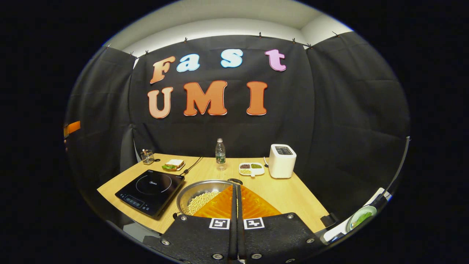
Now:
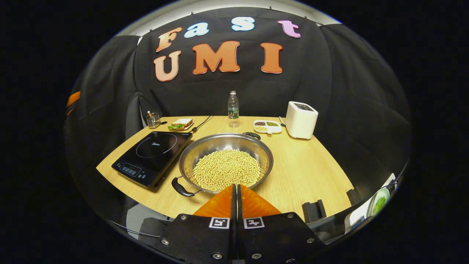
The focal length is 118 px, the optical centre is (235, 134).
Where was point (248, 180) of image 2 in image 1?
hidden
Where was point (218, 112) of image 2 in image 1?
[206, 154]
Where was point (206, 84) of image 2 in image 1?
[195, 126]
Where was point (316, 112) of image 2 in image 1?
[294, 155]
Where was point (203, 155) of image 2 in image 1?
[195, 196]
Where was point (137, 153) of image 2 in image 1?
[137, 189]
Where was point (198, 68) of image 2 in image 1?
[188, 109]
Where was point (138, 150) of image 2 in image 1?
[138, 186]
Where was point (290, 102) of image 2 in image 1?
[272, 146]
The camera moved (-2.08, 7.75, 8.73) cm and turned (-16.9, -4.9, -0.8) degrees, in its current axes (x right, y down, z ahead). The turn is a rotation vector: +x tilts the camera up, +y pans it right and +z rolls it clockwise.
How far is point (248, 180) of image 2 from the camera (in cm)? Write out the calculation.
Same point in image 1: hidden, so can't triangulate
Depth ~ 30.9 cm
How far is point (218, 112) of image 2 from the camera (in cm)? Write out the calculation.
Same point in image 1: (206, 154)
Lens distortion: small
With the camera's turn undone = (206, 154) rotated by (16.9, 4.9, 0.8) degrees = (217, 119)
Parallax in y = 119 - 112 = 7 px, too small to triangulate
Depth ~ 92.3 cm
